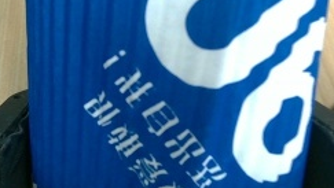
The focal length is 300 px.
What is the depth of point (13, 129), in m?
0.073
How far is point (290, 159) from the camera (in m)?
0.060
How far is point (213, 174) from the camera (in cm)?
5.5
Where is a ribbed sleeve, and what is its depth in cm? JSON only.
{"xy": [169, 77], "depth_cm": 5.1}
